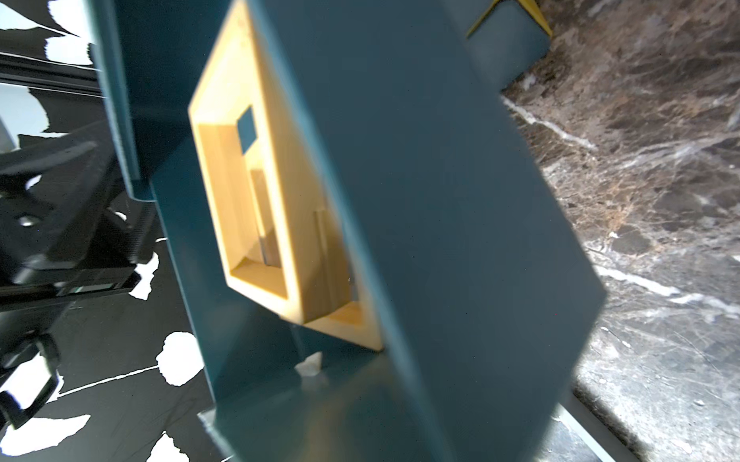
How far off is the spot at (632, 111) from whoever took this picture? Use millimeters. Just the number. 158
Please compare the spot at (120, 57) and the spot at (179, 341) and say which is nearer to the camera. spot at (120, 57)
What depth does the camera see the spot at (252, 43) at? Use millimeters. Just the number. 68
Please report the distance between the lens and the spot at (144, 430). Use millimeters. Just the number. 479
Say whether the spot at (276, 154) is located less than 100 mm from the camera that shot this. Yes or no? yes
